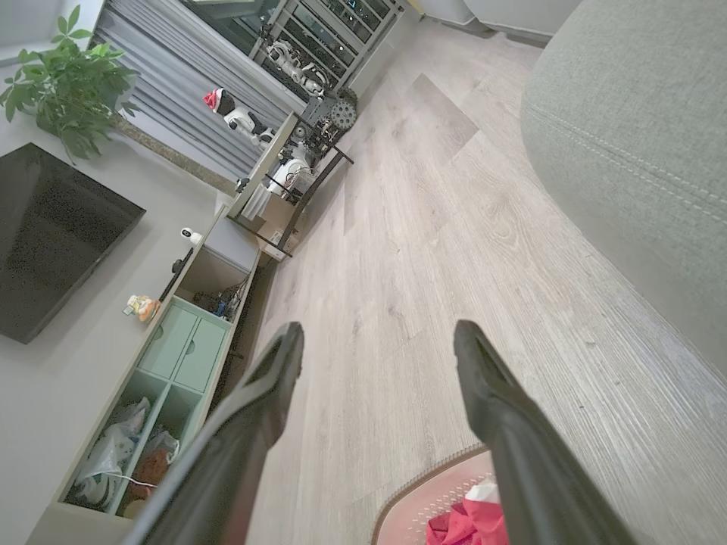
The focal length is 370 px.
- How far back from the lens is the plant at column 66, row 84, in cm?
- ~282.7 centimeters.
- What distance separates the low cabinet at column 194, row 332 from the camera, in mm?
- ~1823 millimeters.
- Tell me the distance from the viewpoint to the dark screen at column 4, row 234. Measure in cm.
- ~198.0 centimeters.
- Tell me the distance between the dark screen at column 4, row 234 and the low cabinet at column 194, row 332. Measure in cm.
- ~118.8 centimeters.
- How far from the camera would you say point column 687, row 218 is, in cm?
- ~23.4 centimeters.
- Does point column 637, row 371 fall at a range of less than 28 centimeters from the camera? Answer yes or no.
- No.
